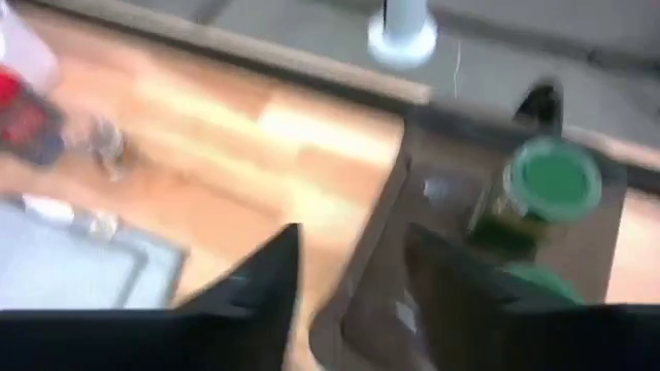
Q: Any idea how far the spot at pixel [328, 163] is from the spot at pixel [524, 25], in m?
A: They're about 1.480 m apart.
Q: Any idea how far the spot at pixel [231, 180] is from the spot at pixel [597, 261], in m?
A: They're about 0.301 m apart.
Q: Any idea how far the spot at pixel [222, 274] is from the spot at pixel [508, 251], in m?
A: They're about 0.225 m apart.
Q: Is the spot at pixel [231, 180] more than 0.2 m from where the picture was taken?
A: yes
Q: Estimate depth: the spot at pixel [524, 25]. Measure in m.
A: It's roughly 1.383 m from the lens.
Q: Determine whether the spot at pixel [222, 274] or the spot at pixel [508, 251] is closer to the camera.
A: The spot at pixel [508, 251] is closer to the camera.
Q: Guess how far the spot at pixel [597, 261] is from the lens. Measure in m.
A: 0.234 m from the camera.
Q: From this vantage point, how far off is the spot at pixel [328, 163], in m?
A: The depth is 0.320 m.
